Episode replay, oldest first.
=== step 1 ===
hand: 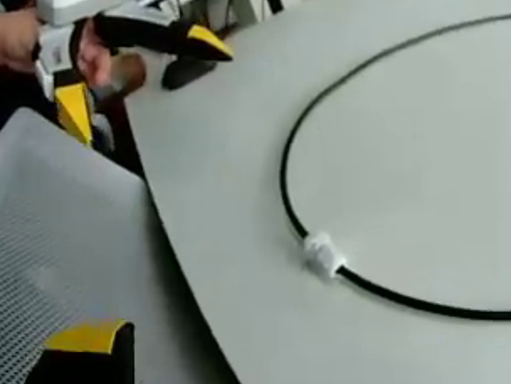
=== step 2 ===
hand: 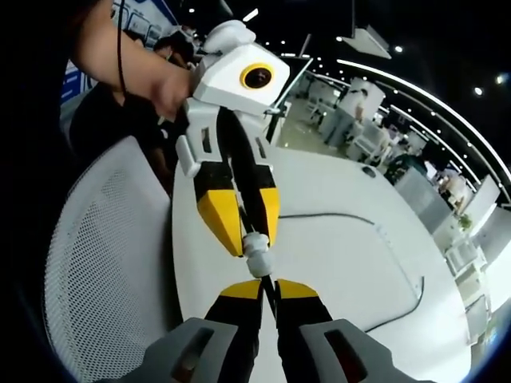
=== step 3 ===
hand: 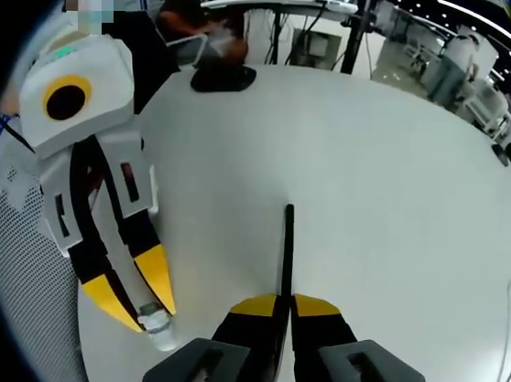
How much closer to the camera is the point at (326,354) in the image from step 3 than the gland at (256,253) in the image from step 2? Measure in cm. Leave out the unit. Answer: 6.9
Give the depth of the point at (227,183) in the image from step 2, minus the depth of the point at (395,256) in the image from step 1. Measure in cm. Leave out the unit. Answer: -10.8
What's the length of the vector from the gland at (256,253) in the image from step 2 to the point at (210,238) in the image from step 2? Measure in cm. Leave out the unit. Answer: 20.5
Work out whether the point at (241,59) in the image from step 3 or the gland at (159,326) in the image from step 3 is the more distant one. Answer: point at (241,59) in the image from step 3
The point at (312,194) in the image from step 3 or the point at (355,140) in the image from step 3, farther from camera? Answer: point at (355,140) in the image from step 3
